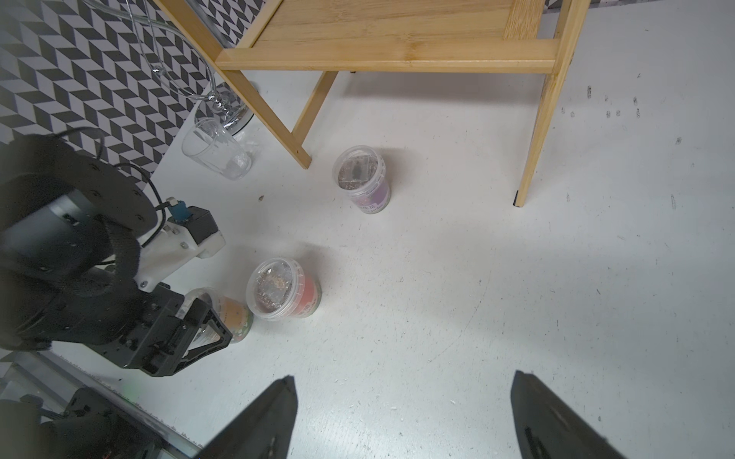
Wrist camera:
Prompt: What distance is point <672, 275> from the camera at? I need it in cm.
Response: roughly 24.9 cm

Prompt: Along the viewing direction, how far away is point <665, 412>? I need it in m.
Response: roughly 0.216 m

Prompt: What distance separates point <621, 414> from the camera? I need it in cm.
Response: roughly 22.2 cm

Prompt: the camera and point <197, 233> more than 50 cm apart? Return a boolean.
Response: false

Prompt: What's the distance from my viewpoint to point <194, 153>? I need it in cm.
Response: roughly 45.4 cm

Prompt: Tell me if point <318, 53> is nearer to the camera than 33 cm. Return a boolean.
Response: true

